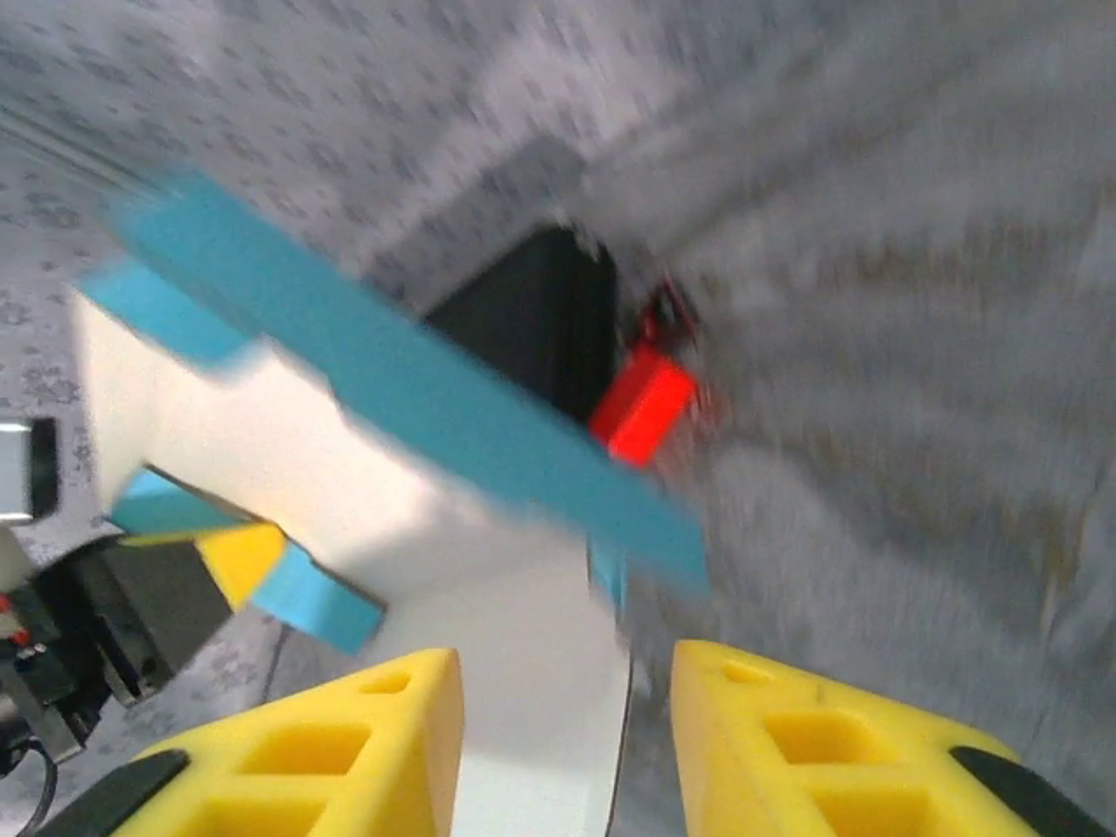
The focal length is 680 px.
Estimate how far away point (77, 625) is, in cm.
26.2
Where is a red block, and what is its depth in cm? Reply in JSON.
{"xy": [649, 396], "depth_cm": 38.9}
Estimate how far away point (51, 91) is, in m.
0.66
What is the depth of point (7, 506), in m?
0.26
